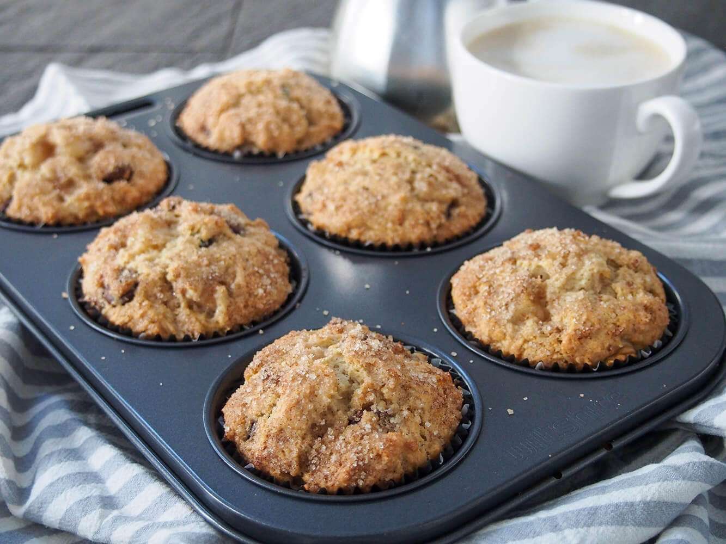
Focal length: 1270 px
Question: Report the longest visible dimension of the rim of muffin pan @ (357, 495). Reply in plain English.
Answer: Probably 7.7 cm.

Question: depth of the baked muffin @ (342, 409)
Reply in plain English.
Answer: 35.8 cm from the camera.

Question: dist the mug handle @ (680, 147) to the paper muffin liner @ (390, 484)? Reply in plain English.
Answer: About 18.3 cm, straight-line.

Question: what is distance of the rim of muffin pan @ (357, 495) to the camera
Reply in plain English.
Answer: The rim of muffin pan @ (357, 495) sits about 33.7 cm away.

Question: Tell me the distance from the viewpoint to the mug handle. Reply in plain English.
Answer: Somewhere near 45.2 cm.

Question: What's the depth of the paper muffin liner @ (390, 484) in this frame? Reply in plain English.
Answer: Somewhere near 34.3 cm.

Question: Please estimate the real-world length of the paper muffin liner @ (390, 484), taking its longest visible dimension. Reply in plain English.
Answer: I'd put the paper muffin liner @ (390, 484) at 6.9 cm.

